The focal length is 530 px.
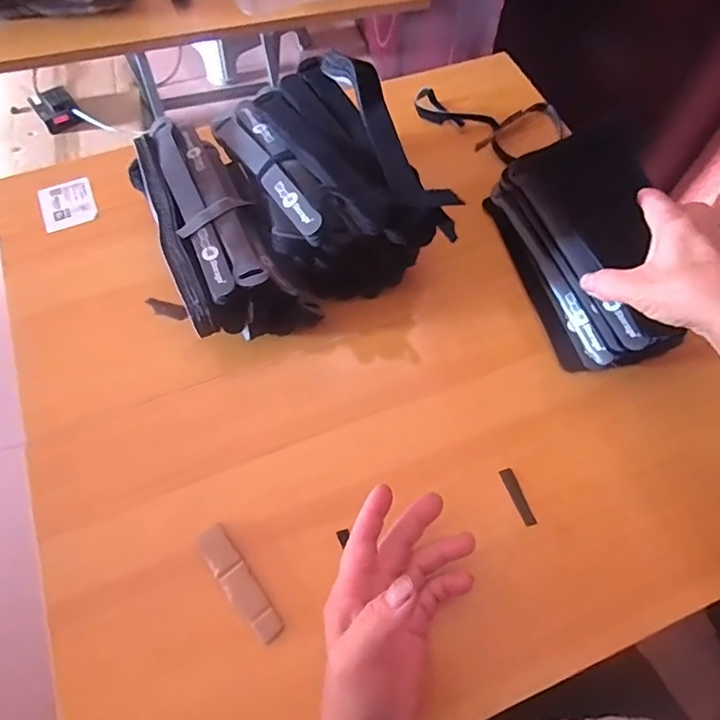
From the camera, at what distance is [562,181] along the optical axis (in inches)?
51.49

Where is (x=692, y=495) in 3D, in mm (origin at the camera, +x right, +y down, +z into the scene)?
(301, 123, 476)

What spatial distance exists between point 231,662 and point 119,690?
11.3cm

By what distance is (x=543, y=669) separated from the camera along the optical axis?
49.1 centimetres

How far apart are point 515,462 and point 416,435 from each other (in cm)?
10.9

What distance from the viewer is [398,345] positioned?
56.8 cm

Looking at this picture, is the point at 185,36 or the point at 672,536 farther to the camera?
the point at 185,36

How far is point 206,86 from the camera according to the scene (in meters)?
1.32

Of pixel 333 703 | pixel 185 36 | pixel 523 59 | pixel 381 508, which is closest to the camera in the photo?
pixel 333 703

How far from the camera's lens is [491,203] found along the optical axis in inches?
20.20

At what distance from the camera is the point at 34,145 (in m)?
0.97

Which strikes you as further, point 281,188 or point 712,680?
point 712,680

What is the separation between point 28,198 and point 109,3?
0.947ft

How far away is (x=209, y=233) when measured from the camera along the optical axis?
0.42m

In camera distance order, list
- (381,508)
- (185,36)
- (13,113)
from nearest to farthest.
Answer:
(381,508)
(185,36)
(13,113)

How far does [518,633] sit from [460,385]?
9.80 inches

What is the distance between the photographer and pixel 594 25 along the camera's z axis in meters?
1.10

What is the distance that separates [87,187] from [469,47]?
608 mm

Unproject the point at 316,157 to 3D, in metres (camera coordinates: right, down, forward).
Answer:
(-0.034, -0.159, 0.412)

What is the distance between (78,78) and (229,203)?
826mm

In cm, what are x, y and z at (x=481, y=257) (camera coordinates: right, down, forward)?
(12.6, -10.6, 54.4)

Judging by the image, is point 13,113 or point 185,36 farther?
point 13,113

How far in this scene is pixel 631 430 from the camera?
0.51 meters
